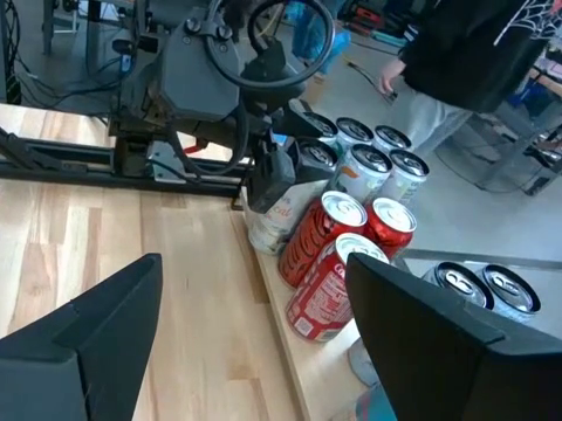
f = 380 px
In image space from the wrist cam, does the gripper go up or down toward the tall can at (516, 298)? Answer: Down.
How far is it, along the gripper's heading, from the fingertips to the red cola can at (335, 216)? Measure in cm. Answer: 27.9 cm.
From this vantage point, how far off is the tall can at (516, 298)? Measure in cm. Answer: 33.9 cm.
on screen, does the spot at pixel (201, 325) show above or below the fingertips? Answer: Below.
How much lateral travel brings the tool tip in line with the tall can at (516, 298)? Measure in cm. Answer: Right 25.0 cm.
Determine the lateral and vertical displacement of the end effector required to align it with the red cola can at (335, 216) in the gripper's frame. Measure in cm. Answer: Right 10.4 cm, then down 9.5 cm.
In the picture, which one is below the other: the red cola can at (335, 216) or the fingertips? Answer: The fingertips.
